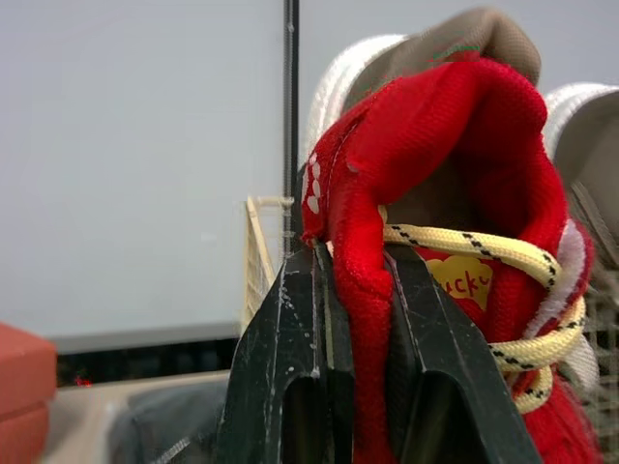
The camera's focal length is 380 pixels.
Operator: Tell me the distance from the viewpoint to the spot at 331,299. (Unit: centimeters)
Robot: 6.6
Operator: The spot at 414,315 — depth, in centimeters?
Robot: 6.2
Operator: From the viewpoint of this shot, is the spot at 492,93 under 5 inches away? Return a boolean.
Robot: true
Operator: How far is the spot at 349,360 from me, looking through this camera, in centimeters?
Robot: 5.8
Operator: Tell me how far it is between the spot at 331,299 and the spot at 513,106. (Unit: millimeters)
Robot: 52
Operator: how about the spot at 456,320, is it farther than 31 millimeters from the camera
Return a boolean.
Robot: true
